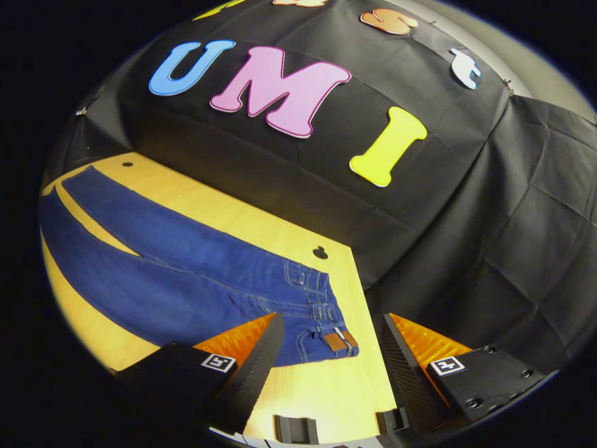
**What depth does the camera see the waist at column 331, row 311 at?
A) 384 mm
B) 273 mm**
A

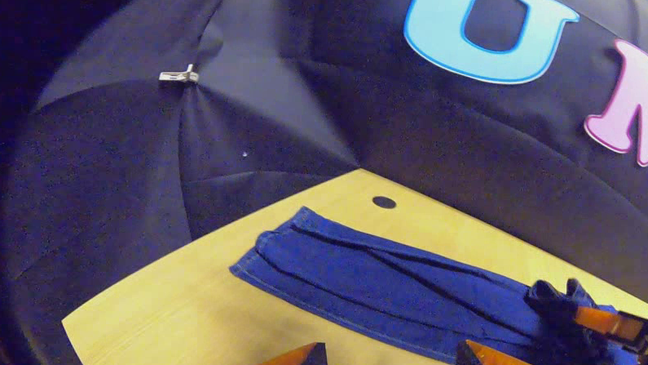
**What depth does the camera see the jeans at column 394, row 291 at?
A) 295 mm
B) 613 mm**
A

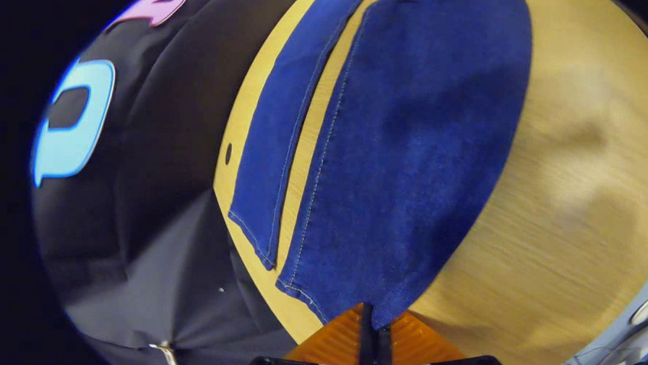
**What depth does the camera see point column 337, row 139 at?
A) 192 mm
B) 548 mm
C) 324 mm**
A

